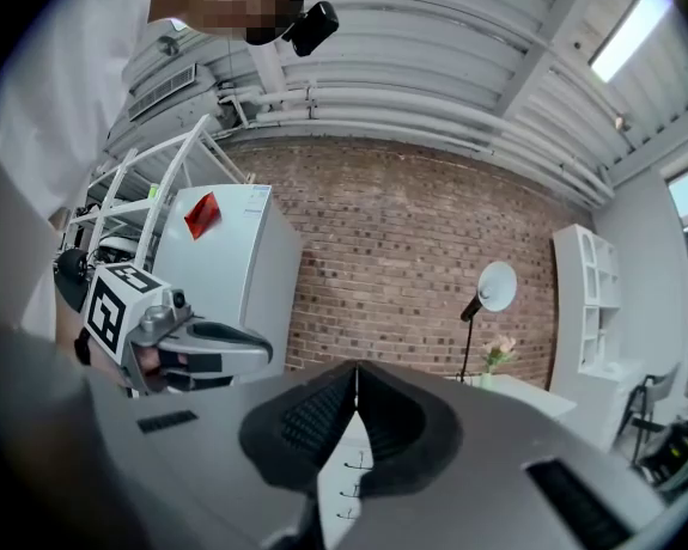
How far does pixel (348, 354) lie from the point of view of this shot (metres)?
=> Estimated at 1.067 m.
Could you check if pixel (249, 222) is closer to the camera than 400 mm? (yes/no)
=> no
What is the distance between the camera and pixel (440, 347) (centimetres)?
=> It's 103.1 cm away.
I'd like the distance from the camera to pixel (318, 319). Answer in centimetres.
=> Depth: 111.2 cm.
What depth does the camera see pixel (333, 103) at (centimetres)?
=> 114.4 cm, roughly.
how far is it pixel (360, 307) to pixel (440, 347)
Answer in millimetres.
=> Looks like 585 mm.
